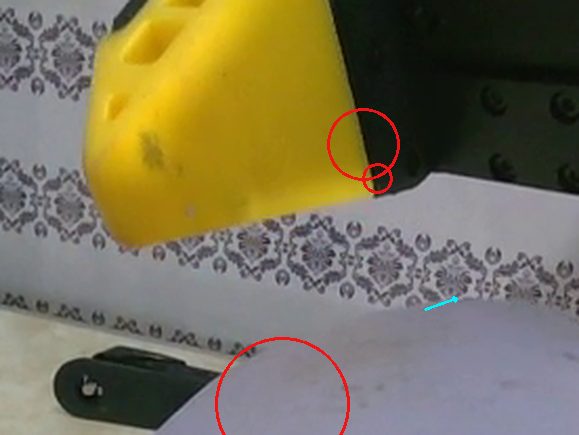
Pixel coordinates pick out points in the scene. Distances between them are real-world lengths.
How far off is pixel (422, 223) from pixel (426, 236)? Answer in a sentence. Between pixel (426, 236) and pixel (422, 223), the distance is 0.4 in.
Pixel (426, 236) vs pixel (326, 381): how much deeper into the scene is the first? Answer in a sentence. Pixel (426, 236) is more remote from the camera than pixel (326, 381) by 24.1 in.
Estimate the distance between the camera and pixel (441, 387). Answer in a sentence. From the viewpoint of this photo, pixel (441, 387) is 2.6 in away.
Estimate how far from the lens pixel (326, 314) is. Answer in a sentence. The camera is separated from pixel (326, 314) by 28.9 in.
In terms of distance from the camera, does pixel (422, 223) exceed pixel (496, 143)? Yes
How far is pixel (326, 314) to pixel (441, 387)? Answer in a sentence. The distance from pixel (326, 314) to pixel (441, 387) is 26.5 in.
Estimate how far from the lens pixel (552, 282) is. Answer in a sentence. Relative to the camera, pixel (552, 282) sits at a depth of 25.9 in.
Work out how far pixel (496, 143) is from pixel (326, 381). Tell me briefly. Straight-line distance, pixel (496, 143) to pixel (326, 381): 4.2 in.
